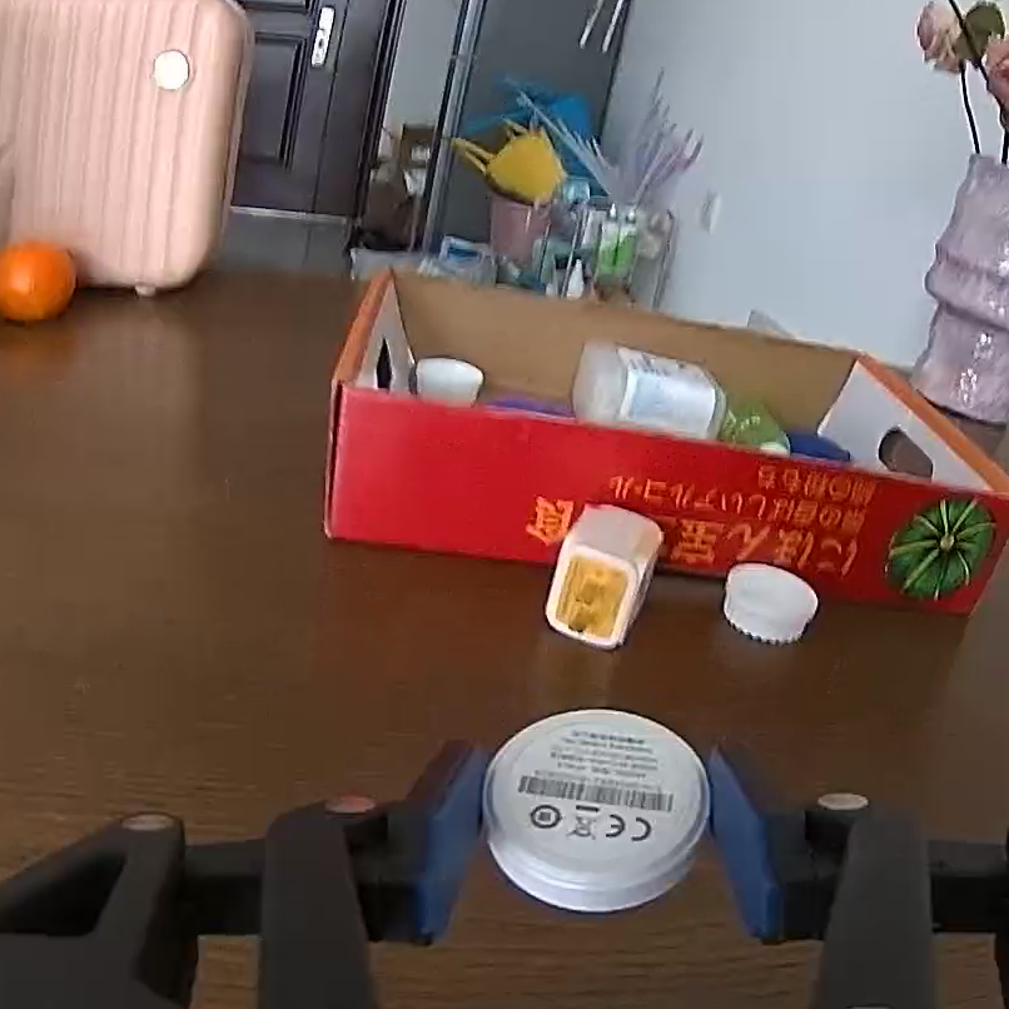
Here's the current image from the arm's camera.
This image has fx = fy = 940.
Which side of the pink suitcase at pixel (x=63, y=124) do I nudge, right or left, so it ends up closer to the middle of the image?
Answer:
left
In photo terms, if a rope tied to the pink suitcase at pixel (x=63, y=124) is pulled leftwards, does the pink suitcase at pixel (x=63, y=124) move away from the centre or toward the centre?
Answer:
away from the centre
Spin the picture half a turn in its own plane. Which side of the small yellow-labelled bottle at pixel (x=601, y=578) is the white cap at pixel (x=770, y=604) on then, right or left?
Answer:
left
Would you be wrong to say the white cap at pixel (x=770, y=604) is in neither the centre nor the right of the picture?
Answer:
yes
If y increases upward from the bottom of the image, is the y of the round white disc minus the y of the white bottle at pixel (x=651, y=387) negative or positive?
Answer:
negative
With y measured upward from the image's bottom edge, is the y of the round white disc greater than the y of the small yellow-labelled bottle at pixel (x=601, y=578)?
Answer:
no
